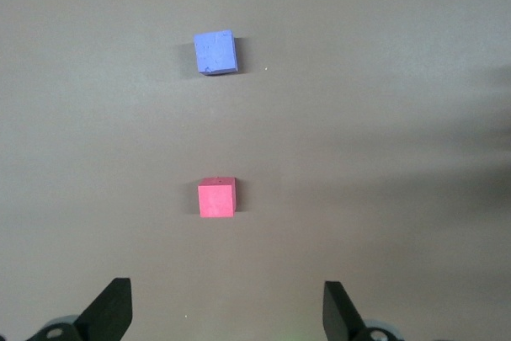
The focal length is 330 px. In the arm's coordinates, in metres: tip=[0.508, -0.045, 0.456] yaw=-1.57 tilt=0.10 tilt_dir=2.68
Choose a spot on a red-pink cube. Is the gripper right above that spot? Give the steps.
Red-pink cube: at (216, 198)
Spot straight below the gripper: (254, 165)
Gap right in the image ≈ -0.065 m
Gap up in the image ≈ -0.050 m
Image right, in the arm's axes = (cos(yaw), sin(yaw)) = (cos(-1.57), sin(-1.57)) = (0.001, -1.000)
Image up, in the arm's axes = (-sin(yaw), cos(yaw)) = (1.000, 0.001)
Move = gap right × image right + gap up × image up = -0.065 × (0.001, -1.000) + (-0.050) × (1.000, 0.001) = (-0.050, 0.065) m
Target = tip + move = (0.508, -0.045) + (-0.050, 0.065) = (0.458, 0.020) m
Length of the move = √((-0.050)² + 0.065²) = 0.082 m
Lined up (within 0.02 m)? 0.082 ≥ 0.02, so no
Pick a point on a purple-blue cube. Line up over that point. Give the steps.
Purple-blue cube: at (215, 52)
Spot straight below the gripper: (254, 165)
Gap right in the image ≈ -0.059 m
Gap up in the image ≈ 0.193 m
Image right, in the arm's axes = (cos(yaw), sin(yaw)) = (cos(-1.57), sin(-1.57)) = (0.001, -1.000)
Image up, in the arm's axes = (-sin(yaw), cos(yaw)) = (1.000, 0.001)
Move = gap right × image right + gap up × image up = -0.059 × (0.001, -1.000) + 0.193 × (1.000, 0.001) = (0.193, 0.059) m
Target = tip + move = (0.508, -0.045) + (0.193, 0.059) = (0.701, 0.014) m
Length of the move = √(0.193² + 0.059²) = 0.202 m
Lined up before the move (within 0.02 m)? 0.202 ≥ 0.02, so no
